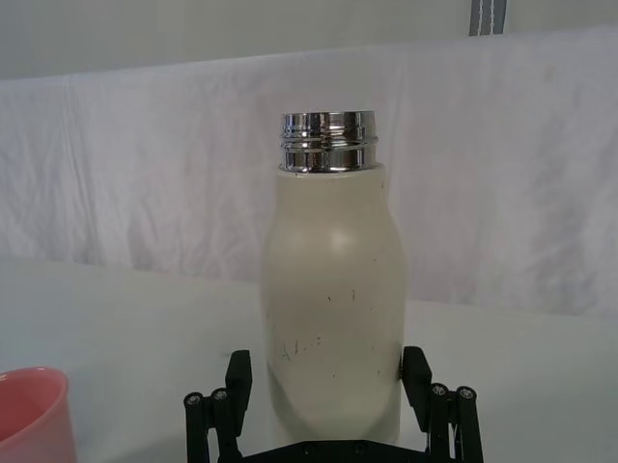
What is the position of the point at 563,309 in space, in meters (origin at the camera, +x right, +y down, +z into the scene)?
(0.315, 0.090, 0.474)

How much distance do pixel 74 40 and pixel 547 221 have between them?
101.0cm

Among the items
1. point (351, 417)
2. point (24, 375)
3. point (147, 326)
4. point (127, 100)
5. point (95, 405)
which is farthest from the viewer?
point (127, 100)

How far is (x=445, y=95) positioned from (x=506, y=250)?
0.675 ft

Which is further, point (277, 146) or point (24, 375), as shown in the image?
point (277, 146)

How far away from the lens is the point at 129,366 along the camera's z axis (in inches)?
14.47

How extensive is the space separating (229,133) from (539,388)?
1.565 feet

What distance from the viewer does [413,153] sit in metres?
0.476

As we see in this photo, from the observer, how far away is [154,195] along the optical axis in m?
0.623

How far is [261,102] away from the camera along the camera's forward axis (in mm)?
522

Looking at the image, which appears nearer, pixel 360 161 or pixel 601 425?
pixel 360 161

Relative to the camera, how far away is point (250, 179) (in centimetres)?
55.9

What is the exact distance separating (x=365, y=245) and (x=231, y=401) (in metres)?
0.079

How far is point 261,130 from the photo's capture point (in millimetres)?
533

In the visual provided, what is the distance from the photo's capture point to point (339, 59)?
0.476 m

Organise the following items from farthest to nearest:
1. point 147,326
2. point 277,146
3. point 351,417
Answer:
1. point 277,146
2. point 147,326
3. point 351,417

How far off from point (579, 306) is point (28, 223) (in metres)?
0.931

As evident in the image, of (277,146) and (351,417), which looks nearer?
(351,417)

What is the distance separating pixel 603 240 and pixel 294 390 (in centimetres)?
44.8

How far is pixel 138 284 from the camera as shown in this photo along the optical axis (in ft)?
1.843

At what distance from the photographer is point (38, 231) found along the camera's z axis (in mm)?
731

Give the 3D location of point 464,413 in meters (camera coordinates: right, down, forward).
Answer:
(0.056, 0.065, 0.138)

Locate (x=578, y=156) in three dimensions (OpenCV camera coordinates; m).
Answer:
(0.298, -0.091, 0.423)
